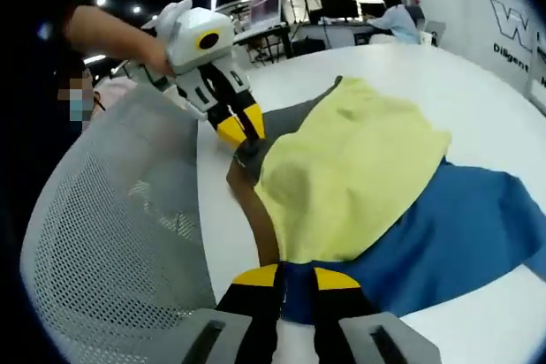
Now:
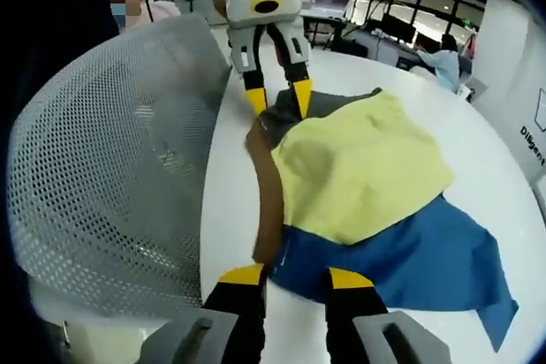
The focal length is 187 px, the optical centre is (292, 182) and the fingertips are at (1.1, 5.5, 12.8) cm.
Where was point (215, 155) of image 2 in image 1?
[205, 208]
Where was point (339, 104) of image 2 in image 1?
[307, 110]
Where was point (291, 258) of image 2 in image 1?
[292, 293]
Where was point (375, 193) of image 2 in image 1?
[365, 193]
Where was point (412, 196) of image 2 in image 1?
[409, 178]
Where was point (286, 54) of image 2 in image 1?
[230, 87]
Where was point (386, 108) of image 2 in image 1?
[353, 94]
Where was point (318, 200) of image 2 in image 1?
[307, 222]
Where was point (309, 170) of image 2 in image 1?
[292, 195]
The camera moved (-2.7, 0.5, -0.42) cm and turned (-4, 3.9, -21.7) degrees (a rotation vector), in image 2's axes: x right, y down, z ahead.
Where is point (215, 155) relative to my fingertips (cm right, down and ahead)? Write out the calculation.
In image 1: (205, 208)
Lens distortion: too large to triangulate
Depth ≈ 18.3 cm
Right of the camera ≈ -8.2 cm
Down from the camera ≈ -2.8 cm
Offset = (right, down, depth) − fingertips = (-8.2, -2.8, 18.3) − (1.1, 5.5, 12.8) = (-9.3, -8.3, 5.5) cm
Would the fingertips close on that exact spot? no
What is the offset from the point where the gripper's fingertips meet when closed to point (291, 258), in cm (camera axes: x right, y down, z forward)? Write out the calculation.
In image 1: (292, 293)
Lens distortion: too large to triangulate
Depth ≈ 11.9 cm
Right of the camera ≈ -0.1 cm
Down from the camera ≈ 5.1 cm
Offset = (right, down, depth) − fingertips = (-0.1, 5.1, 11.9) − (1.1, 5.5, 12.8) = (-1.2, -0.4, -0.9) cm
Would the fingertips close on that exact spot? yes
